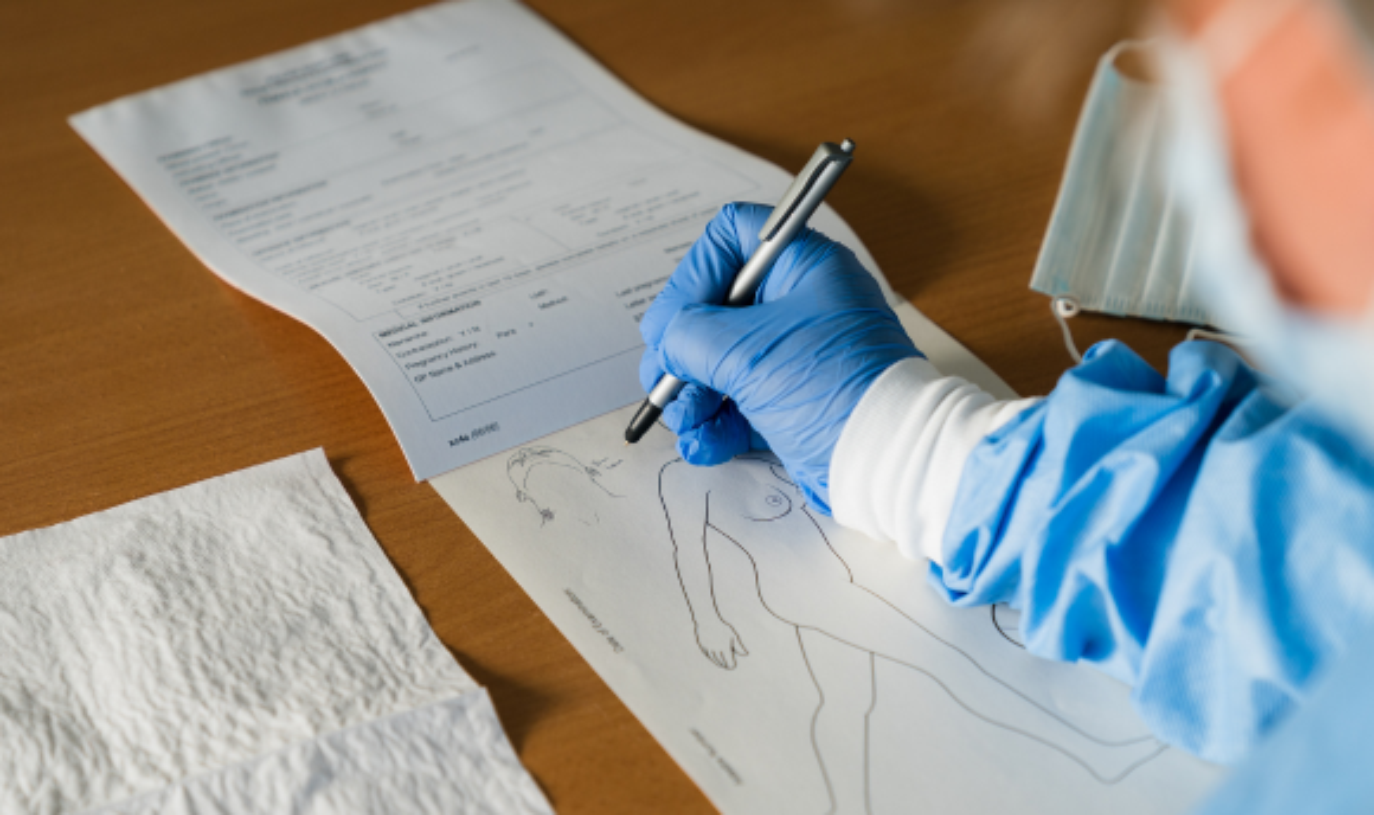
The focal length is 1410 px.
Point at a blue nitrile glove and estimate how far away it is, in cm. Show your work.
Pixel: (768, 349)
Edge pixels: (740, 204), (818, 508)
Size in the image = sqrt((818 - 740)^2 + (508 - 204)^2) = 314 px
Actual size: about 11.1 cm
Depth = focal length * actual size / size in the image = 1410 * 11.1 / 314 = 49.8 cm
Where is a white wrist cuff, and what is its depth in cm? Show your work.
Pixel: (910, 453)
Edge pixels: (865, 534), (955, 377)
Size in the image = sqrt((955 - 865)^2 + (534 - 377)^2) = 181 px
Actual size: about 6.1 cm
Depth = focal length * actual size / size in the image = 1410 * 6.1 / 181 = 47.5 cm
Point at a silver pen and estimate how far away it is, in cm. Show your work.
Pixel: (761, 257)
Edge pixels: (628, 444), (846, 140)
Size in the image = sqrt((846 - 628)^2 + (444 - 140)^2) = 374 px
Actual size: about 12.9 cm
Depth = focal length * actual size / size in the image = 1410 * 12.9 / 374 = 48.6 cm
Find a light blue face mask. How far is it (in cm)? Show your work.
Pixel: (1121, 209)
Edge pixels: (1116, 46), (1126, 316)
Size in the image = sqrt((1126 - 1116)^2 + (316 - 46)^2) = 270 px
Actual size: about 11.5 cm
Depth = focal length * actual size / size in the image = 1410 * 11.5 / 270 = 60.1 cm
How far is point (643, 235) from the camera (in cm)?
59.5
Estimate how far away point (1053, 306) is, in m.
0.569
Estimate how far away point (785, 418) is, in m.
0.495
